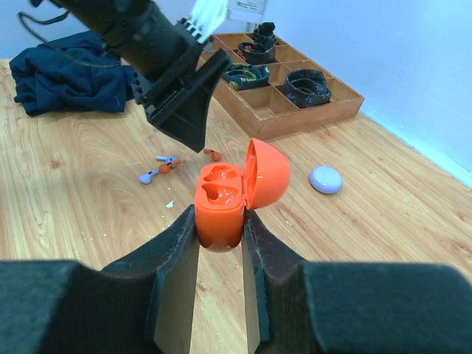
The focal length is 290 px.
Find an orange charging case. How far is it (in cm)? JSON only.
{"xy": [226, 188], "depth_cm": 12.6}
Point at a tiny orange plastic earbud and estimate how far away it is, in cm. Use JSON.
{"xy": [217, 156], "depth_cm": 44.9}
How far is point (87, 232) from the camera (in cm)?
33.2
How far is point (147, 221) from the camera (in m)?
0.35
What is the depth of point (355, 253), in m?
0.37
